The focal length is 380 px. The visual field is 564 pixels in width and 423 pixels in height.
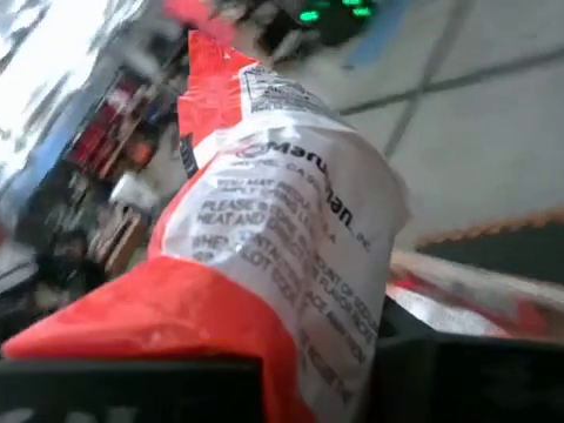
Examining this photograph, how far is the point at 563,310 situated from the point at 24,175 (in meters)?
3.74

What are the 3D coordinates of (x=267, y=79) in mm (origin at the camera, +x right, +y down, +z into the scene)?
(-5, -39, 111)

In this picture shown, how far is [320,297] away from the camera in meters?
0.07

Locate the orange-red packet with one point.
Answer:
(230,317)

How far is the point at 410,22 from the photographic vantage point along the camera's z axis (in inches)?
99.96

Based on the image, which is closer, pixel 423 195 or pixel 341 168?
pixel 341 168

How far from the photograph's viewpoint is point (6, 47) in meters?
3.05

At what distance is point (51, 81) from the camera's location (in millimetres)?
3198

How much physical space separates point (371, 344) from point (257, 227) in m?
0.03

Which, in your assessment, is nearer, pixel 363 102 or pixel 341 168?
pixel 341 168

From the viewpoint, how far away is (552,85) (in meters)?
1.47

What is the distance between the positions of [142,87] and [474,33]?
9.189 feet

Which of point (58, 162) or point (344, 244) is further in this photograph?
point (58, 162)

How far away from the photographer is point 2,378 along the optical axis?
3.2cm

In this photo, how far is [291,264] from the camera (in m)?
0.07

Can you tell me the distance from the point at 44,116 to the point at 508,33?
3.42m

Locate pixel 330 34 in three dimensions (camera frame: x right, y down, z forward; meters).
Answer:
(0.416, -1.533, 3.316)

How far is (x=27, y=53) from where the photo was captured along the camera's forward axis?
3129 millimetres
